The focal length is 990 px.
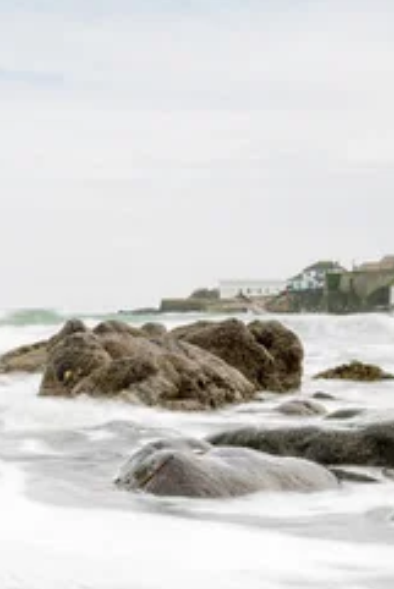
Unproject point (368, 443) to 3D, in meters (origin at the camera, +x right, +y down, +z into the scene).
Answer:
(1.38, 1.22, 8.03)

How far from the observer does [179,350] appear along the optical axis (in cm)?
1386

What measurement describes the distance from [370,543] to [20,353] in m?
12.9

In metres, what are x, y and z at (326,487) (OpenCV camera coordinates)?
(0.95, 1.42, 7.18)

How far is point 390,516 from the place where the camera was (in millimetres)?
6147

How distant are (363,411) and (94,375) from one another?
14.3ft

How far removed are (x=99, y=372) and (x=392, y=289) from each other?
67.9 m

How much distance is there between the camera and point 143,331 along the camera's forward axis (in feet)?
54.0

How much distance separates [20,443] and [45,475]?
195 cm

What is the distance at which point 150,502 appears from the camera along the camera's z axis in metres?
6.68

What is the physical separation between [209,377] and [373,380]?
16.0 ft

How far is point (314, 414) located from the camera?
11469 mm

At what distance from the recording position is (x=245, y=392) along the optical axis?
13.8 metres

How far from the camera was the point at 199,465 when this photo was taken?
697 cm

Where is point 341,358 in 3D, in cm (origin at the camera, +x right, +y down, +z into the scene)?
(347, 157, 2406)

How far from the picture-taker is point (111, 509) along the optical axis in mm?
6531

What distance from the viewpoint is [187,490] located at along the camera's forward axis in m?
6.81
